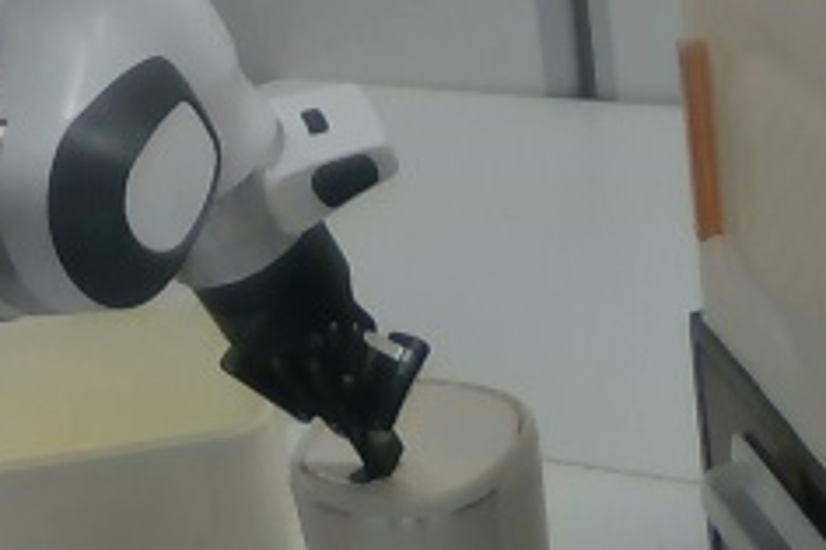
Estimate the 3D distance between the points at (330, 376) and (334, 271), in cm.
6.1
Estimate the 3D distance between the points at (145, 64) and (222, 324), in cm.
17.3
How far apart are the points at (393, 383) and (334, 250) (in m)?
0.07
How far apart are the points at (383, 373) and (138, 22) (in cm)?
24.1
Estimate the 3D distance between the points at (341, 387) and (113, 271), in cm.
22.4
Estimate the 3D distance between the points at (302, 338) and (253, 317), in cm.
2.8
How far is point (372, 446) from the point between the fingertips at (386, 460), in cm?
2.6
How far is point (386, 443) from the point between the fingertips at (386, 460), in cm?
2.8
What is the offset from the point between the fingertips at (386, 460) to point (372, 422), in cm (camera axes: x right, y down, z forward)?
-0.4, -1.8, -5.2
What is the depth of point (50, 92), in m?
0.89
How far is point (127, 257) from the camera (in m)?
0.90
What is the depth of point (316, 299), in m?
1.05
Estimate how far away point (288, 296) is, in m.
1.04
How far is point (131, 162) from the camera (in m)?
0.89
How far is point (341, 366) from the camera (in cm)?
109.5
